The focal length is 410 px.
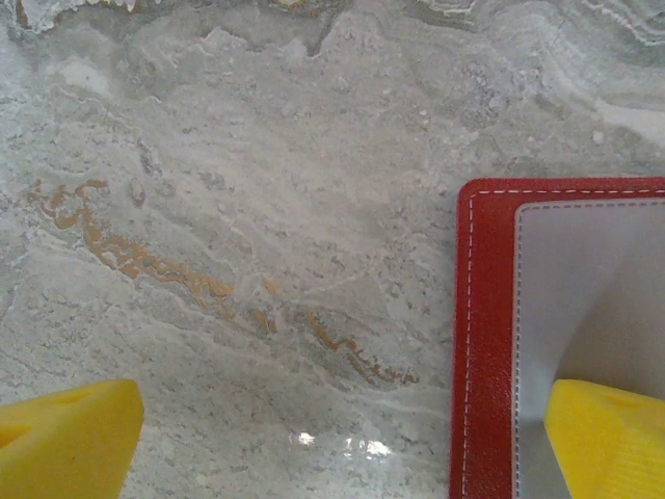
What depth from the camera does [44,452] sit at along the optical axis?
65 millimetres

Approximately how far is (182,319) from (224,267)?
0.02 metres

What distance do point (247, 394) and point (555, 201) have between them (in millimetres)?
93

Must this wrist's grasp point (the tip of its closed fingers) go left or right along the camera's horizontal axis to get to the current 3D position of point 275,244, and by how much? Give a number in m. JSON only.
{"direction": "left", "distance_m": 0.018}

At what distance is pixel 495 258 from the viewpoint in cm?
9.4

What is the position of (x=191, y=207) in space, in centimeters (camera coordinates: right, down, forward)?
(-4.1, -1.2, 11.4)

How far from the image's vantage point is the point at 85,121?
0.12m

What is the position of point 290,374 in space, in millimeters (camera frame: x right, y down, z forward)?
(-13, 34, 110)

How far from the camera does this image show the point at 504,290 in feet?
0.31

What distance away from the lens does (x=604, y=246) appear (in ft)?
0.30

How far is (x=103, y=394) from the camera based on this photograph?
0.266 ft

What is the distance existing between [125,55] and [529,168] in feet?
0.38

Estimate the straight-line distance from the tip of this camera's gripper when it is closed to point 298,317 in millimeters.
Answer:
26

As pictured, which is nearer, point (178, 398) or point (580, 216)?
point (580, 216)

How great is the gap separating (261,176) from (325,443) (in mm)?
74

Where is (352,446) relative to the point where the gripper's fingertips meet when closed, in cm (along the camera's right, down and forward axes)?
(0.3, 1.7, 1.5)

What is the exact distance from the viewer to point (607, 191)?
0.09 m

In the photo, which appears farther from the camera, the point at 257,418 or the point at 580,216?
the point at 257,418

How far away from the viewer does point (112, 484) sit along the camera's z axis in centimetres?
8.4

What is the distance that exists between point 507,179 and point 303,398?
0.08 m

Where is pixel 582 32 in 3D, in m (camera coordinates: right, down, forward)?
(0.058, -0.051, 0.095)

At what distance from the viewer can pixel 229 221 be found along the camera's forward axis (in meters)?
0.11

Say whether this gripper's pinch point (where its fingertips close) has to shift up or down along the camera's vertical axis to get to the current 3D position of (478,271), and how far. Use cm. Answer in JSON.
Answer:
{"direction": "up", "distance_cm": 3.0}

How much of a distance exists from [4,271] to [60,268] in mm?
20

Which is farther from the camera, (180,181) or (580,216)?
(180,181)
